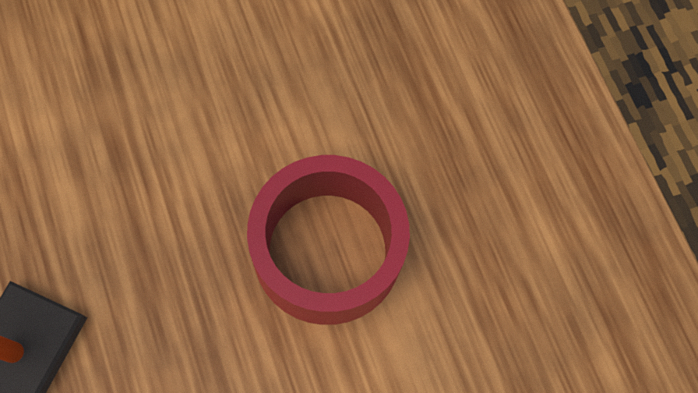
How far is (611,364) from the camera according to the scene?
51.2 centimetres

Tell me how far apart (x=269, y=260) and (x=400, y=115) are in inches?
5.96

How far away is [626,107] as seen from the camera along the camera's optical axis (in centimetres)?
162.3

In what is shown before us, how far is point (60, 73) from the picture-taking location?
1.837ft

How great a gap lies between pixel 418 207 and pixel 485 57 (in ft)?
0.409

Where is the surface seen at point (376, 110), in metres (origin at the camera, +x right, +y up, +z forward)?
(0.019, 0.060, 0.560)

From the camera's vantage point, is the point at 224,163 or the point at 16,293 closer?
the point at 16,293

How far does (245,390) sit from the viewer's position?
49.8cm

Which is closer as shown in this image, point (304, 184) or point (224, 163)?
point (304, 184)

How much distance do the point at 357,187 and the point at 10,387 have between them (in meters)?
0.241

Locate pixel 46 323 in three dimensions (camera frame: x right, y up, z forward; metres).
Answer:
(-0.185, -0.078, 0.491)

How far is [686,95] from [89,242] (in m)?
1.424

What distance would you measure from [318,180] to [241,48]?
0.128 m

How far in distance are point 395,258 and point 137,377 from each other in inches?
6.95

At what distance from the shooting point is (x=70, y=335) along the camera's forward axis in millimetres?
491

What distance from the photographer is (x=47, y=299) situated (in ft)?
1.630

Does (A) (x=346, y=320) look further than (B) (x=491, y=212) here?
No

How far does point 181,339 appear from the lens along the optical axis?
50.6 cm

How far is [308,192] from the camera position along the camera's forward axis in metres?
0.526

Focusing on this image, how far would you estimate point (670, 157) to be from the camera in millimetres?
1592

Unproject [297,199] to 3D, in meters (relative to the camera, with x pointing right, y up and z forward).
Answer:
(-0.034, -0.002, 0.528)
